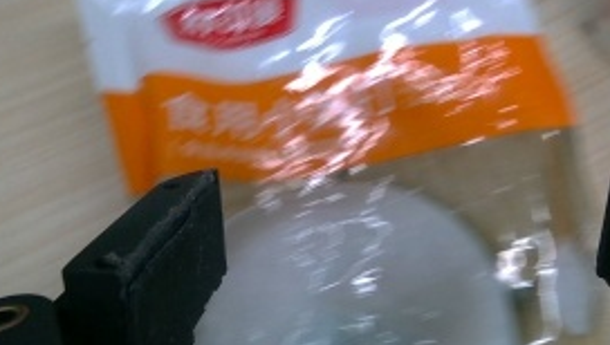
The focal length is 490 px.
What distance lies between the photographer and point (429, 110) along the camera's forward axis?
15.1 cm

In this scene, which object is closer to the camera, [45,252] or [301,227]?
[301,227]

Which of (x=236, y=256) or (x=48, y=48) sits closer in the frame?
(x=236, y=256)

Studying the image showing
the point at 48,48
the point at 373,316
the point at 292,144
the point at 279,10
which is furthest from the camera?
the point at 48,48

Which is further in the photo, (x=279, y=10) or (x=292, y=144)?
(x=279, y=10)

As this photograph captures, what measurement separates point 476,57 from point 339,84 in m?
0.046

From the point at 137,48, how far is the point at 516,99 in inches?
4.81

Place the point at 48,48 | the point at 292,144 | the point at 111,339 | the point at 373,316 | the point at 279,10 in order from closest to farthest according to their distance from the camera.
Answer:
the point at 111,339 < the point at 373,316 < the point at 292,144 < the point at 279,10 < the point at 48,48

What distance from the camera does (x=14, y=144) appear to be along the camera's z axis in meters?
0.198

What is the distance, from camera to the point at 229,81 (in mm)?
158

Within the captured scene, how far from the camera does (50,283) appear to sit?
17.2 cm

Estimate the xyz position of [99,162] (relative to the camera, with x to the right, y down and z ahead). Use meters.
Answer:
(-0.075, -0.004, 0.192)

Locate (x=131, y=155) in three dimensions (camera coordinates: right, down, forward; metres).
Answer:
(-0.049, -0.005, 0.146)

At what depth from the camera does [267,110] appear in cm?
15.4

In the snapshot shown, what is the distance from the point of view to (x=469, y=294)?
0.424 feet

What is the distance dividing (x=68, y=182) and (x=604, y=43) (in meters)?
0.227

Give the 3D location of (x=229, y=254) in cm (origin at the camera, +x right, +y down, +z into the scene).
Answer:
(-1.9, 2.1, 13.1)

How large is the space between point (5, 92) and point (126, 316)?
7.09 inches

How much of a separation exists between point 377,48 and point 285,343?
97 mm

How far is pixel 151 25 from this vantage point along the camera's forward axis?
16.7 centimetres

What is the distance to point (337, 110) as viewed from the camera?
154 millimetres

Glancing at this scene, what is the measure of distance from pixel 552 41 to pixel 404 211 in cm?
12.5

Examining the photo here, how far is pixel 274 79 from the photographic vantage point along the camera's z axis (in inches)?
6.25
